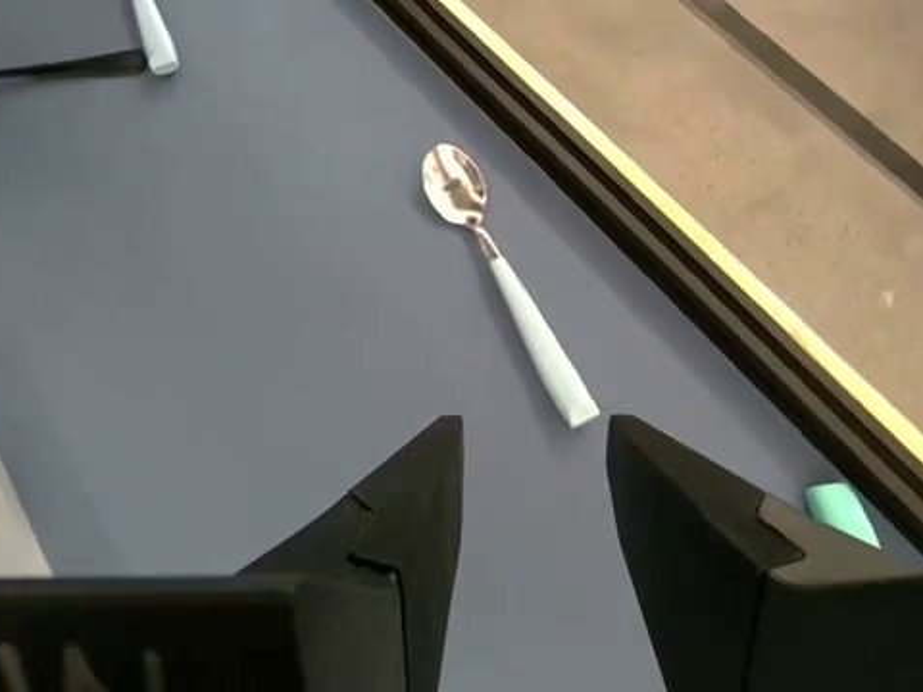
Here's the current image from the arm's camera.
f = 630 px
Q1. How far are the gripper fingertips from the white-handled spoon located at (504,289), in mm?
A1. 191 millimetres

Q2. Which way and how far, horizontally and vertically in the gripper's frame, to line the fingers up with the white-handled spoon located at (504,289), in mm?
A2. left: 5 millimetres; down: 23 millimetres

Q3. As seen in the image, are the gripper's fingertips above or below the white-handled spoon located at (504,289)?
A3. below

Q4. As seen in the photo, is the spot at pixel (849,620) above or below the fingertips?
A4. below

